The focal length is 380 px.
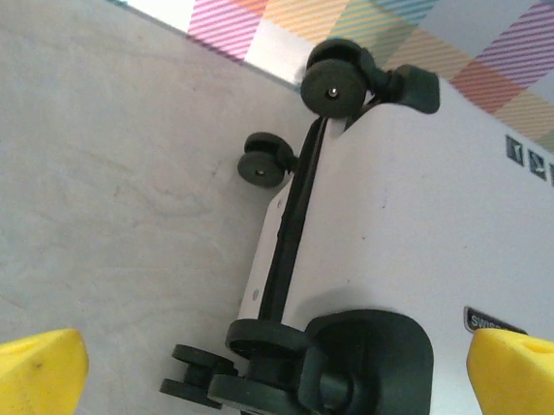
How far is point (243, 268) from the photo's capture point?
431 mm

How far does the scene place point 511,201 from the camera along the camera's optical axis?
11.58 inches

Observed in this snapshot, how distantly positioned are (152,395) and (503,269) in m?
0.313

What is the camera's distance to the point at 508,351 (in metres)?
0.079

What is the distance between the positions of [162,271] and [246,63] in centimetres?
33.0

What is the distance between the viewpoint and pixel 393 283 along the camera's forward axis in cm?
21.9

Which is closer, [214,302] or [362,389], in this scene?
[362,389]

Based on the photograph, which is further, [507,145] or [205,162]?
[205,162]

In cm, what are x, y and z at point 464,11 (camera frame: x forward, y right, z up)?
(43.7, 21.7, 22.8)

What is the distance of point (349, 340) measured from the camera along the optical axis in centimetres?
21.7

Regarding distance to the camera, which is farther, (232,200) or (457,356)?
(232,200)

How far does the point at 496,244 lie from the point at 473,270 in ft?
0.119

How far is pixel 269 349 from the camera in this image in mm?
204

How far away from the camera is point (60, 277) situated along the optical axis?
0.357 metres

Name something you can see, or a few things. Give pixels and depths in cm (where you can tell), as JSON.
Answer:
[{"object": "black wheels", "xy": [333, 80], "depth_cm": 31.9}, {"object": "zipper band", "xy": [294, 216]}]

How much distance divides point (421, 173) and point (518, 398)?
203 mm

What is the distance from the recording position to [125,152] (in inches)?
16.96

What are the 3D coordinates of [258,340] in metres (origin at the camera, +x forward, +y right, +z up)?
(0.201, -0.010, -0.070)
